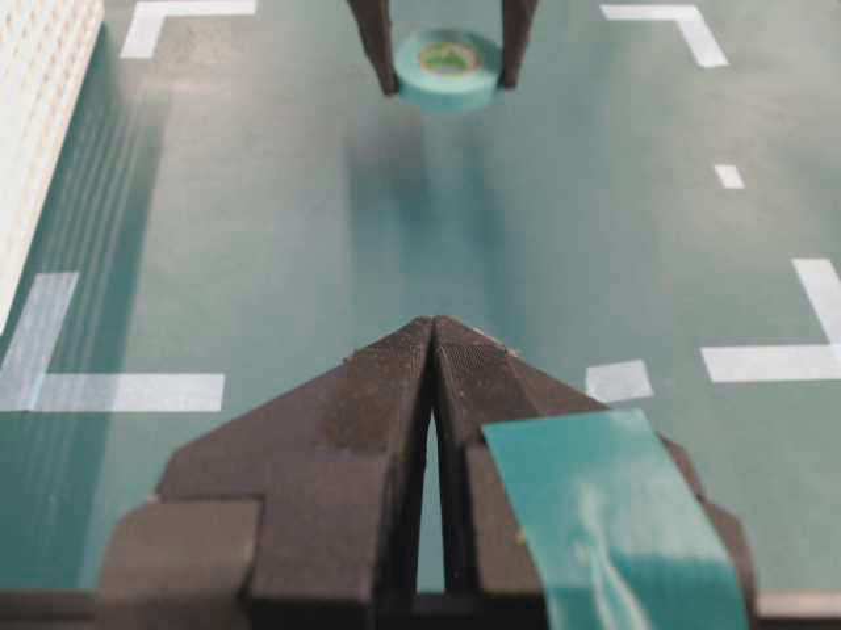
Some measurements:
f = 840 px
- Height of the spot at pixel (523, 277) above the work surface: 0 millimetres
